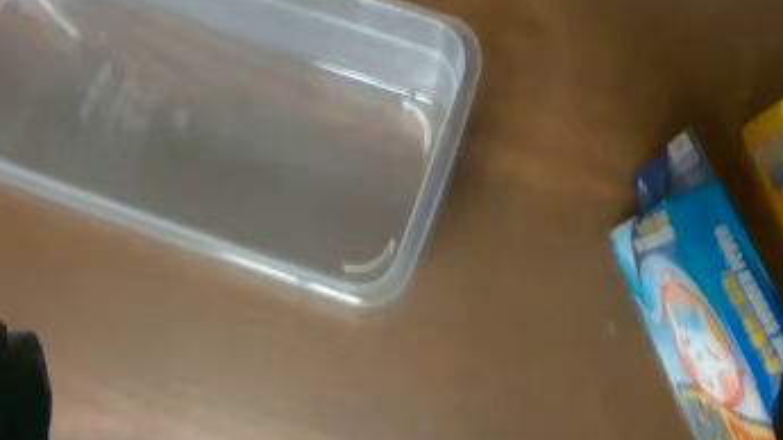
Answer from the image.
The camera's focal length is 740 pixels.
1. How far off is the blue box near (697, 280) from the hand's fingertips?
approx. 23.4 cm
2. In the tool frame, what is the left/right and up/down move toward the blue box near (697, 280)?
right: 11.5 cm; down: 10.7 cm
